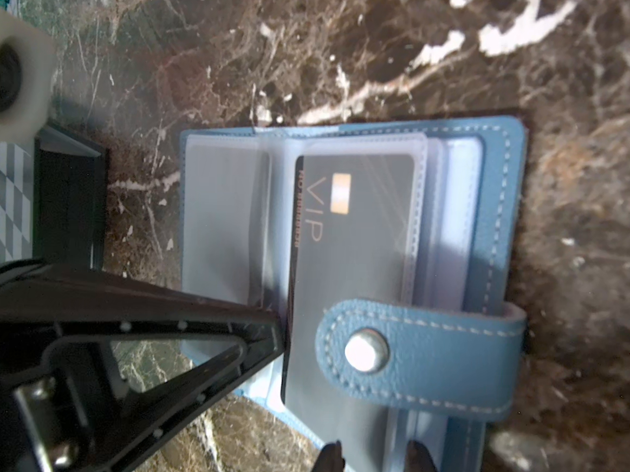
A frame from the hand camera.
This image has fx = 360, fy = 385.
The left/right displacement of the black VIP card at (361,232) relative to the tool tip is 0.001 metres left.
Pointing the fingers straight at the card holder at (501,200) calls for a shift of 0.032 metres right and 0.060 metres up.
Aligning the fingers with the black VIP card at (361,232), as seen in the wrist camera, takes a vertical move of 0.046 metres up.
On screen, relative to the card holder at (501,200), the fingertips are lower.
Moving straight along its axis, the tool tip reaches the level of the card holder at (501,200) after 0.019 metres.
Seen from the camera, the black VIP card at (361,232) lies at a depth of 0.105 metres.
